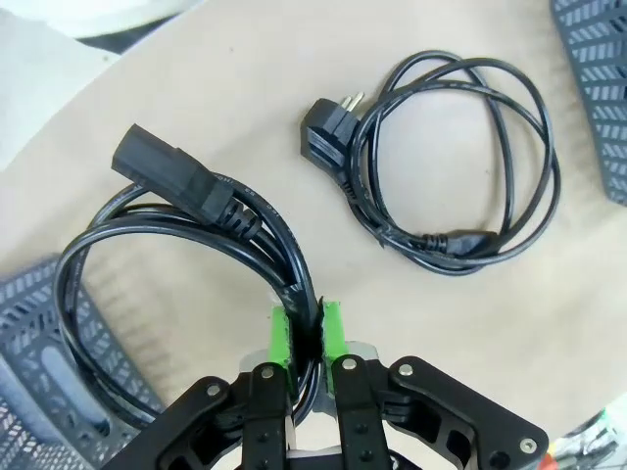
1. I want to know how far the spot at pixel (319, 423) is from the camera. Use cm. Tell me briefly.
Roughly 31.4 centimetres.
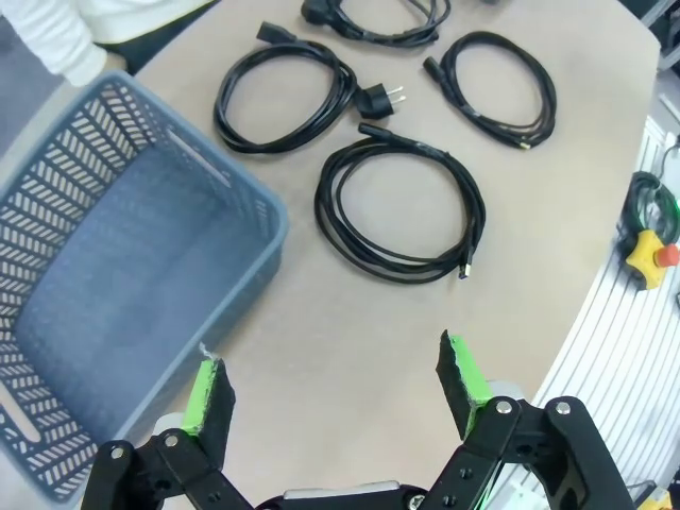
2. I want to know how far the spot at pixel (353, 44) is from the camera. Use cm. Tell me briefly.
Roughly 42.2 centimetres.
